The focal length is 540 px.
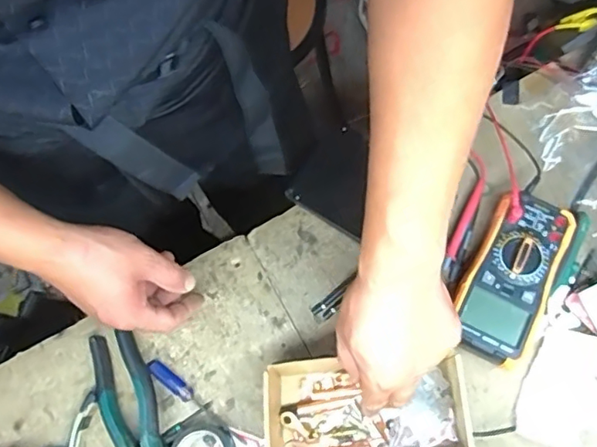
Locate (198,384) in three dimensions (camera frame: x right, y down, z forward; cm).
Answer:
(-10.0, 16.6, 56.5)

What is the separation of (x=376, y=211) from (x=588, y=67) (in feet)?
1.262

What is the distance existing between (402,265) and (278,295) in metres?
0.223

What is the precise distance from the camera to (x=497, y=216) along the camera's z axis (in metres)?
0.550

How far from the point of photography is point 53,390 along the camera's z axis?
579 mm

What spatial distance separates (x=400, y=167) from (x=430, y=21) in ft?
0.304

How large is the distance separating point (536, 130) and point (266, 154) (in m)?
0.301

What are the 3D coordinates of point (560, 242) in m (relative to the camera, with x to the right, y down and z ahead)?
(0.267, 0.020, 0.526)

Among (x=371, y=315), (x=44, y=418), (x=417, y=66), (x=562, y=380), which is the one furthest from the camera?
(x=44, y=418)

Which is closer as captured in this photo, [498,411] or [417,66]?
[417,66]

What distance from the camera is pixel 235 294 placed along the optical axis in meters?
0.591

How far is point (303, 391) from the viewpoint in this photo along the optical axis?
0.542 m

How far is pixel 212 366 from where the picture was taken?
56.9 centimetres

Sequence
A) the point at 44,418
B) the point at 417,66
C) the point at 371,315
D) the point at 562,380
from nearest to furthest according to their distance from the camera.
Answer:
the point at 417,66
the point at 371,315
the point at 562,380
the point at 44,418

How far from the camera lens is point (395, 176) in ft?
1.173

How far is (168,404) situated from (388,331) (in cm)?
27.1

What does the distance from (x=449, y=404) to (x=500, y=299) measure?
115 mm

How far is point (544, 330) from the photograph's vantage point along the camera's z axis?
1.743 ft

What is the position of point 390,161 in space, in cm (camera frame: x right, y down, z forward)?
(6.2, -4.0, 35.6)

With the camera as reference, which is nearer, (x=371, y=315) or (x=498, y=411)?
(x=371, y=315)

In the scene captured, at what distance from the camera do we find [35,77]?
0.329 meters

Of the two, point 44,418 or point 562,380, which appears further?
point 44,418

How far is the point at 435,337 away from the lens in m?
0.415
